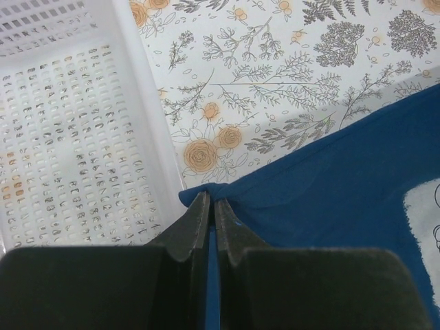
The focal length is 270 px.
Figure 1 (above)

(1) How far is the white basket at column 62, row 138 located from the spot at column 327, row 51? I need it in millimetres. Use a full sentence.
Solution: From the white basket at column 62, row 138 to the spot at column 327, row 51 it is 340 mm.
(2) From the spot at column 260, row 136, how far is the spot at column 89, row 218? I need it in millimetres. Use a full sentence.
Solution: The segment joining the spot at column 260, row 136 and the spot at column 89, row 218 has a length of 219 mm.
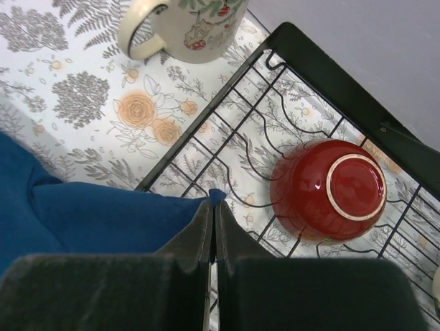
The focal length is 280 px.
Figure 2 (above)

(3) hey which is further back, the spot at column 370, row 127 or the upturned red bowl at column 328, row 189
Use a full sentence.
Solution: Between the upturned red bowl at column 328, row 189 and the spot at column 370, row 127, the one that lies farther from the camera is the spot at column 370, row 127.
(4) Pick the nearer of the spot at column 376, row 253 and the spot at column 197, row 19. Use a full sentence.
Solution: Of the two, the spot at column 376, row 253 and the spot at column 197, row 19, the one nearest the camera is the spot at column 197, row 19.
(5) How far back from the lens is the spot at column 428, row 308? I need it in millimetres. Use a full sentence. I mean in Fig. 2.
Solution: The camera's distance to the spot at column 428, row 308 comes out to 320 mm.
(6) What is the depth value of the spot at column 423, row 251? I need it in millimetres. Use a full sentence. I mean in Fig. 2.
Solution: Measured from the camera, the spot at column 423, row 251 is 341 mm away.
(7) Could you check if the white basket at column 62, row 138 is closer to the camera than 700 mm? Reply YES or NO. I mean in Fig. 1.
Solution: YES.
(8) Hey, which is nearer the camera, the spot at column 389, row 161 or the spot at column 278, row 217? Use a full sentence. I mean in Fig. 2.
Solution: Of the spot at column 389, row 161 and the spot at column 278, row 217, the one in front from the camera's view is the spot at column 278, row 217.
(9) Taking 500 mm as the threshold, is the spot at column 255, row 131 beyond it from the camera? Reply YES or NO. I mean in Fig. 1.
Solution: NO.
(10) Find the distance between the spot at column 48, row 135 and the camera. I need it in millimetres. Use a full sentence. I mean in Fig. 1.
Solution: Seen from the camera, the spot at column 48, row 135 lies at a depth of 321 mm.
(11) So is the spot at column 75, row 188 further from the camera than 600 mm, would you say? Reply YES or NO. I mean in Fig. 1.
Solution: NO.
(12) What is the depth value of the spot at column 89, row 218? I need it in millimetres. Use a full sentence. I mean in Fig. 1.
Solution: The camera is separated from the spot at column 89, row 218 by 307 mm.
